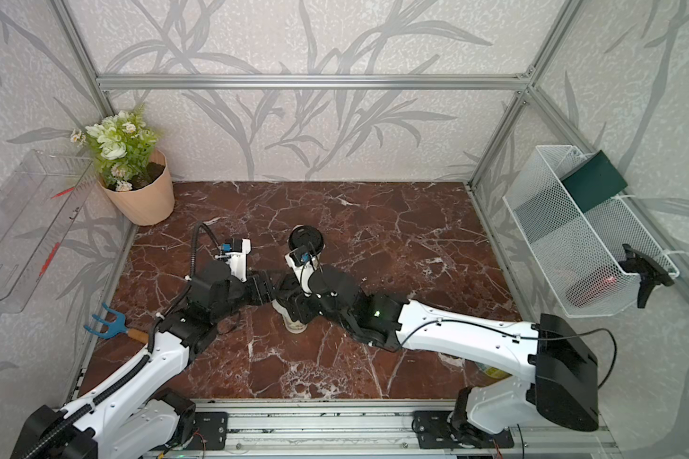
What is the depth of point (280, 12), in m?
0.848
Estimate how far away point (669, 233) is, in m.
0.630
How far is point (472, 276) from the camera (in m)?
0.998
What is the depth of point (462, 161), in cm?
120.9
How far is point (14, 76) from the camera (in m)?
0.714
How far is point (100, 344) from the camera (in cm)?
88.0
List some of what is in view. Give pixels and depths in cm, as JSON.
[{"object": "blue plastic fork clip", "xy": [117, 327], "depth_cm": 90.2}, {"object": "potted white flower plant", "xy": [136, 174], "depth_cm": 105.7}, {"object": "dark green card", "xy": [595, 181], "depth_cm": 73.9}]
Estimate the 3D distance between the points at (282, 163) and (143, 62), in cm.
51.3
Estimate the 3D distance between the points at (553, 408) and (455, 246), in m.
0.669
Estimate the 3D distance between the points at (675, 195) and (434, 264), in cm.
51.9
